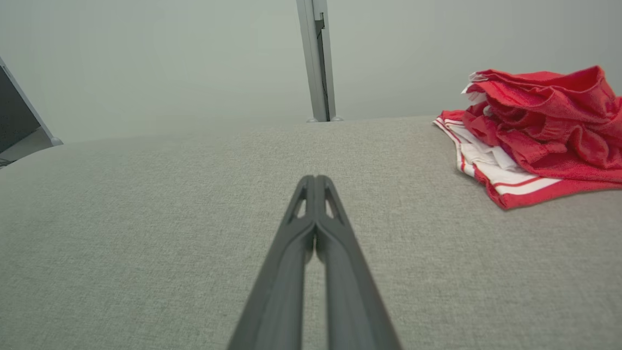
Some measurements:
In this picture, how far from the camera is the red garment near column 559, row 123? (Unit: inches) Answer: That's 8.6 inches.
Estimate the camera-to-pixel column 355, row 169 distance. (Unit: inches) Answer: 11.9 inches from the camera.
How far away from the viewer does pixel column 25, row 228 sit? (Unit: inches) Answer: I'd say 11.9 inches.
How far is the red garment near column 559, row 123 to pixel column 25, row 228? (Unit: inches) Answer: Somewhere around 22.1 inches.
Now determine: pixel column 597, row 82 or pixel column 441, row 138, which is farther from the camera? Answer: Pixel column 441, row 138 lies farther out.
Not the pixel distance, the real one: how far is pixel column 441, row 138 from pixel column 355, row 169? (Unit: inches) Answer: It's about 5.3 inches.
